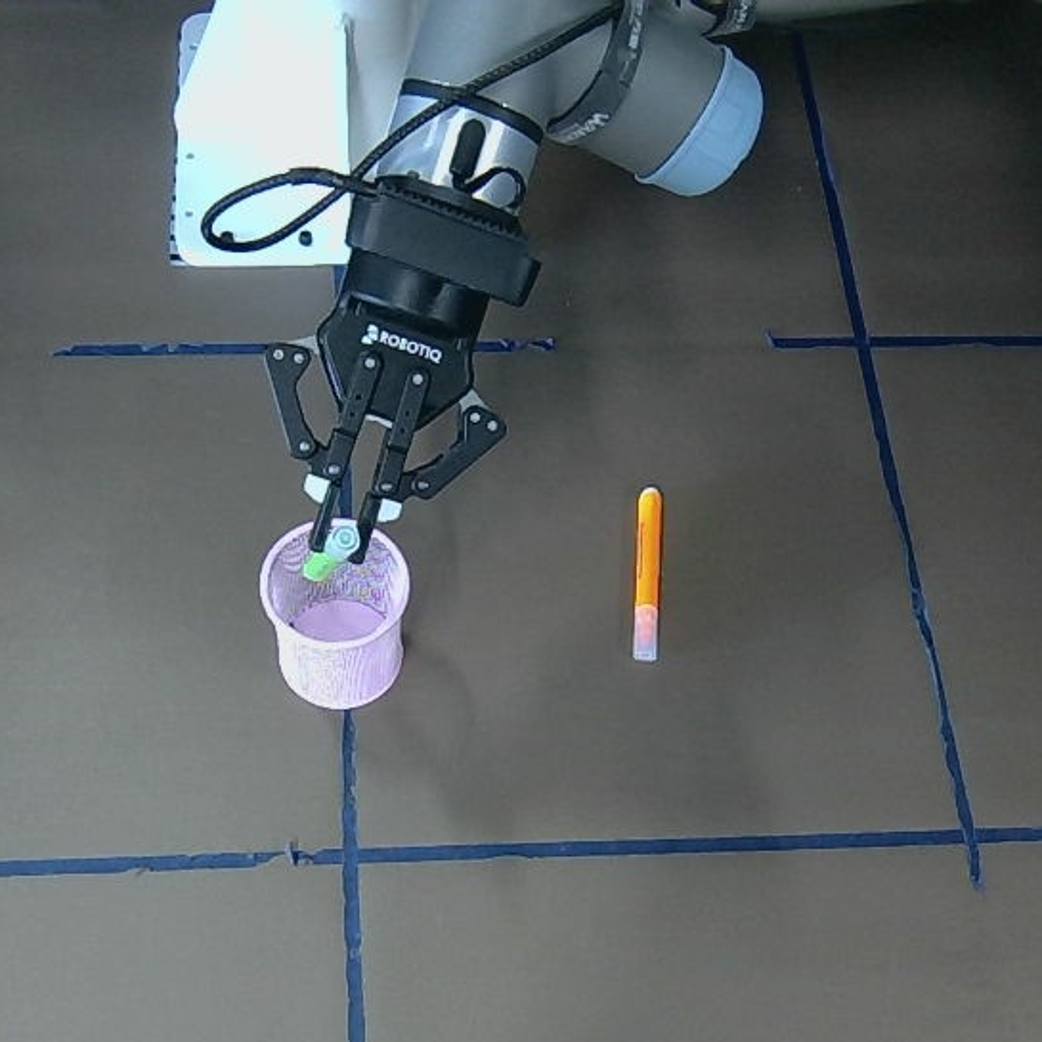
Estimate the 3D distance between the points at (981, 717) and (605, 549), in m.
0.279
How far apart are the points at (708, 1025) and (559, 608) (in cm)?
29.6
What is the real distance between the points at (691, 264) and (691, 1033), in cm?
60.3
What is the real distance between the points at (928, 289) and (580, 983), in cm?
63.3
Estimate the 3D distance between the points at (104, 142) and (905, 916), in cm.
85.1
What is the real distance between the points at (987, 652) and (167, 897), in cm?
57.9
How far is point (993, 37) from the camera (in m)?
1.174
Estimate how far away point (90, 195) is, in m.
1.048
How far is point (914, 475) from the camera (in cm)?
97.2
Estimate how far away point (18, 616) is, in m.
0.893
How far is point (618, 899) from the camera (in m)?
0.831
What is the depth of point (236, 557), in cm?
91.8
